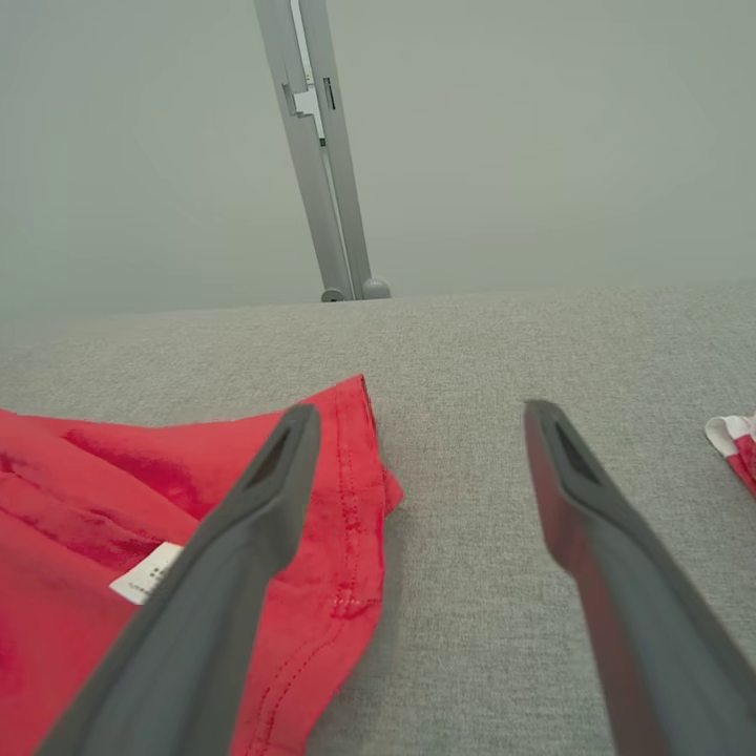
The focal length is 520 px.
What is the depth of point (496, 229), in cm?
69.3
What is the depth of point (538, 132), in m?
0.618
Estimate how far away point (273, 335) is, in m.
0.397
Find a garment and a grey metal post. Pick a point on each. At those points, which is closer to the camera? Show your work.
Garment: at (47, 524), depth ≈ 21.9 cm
Grey metal post: at (311, 160), depth ≈ 66.1 cm
Depths: 21.9 < 66.1
Answer: garment
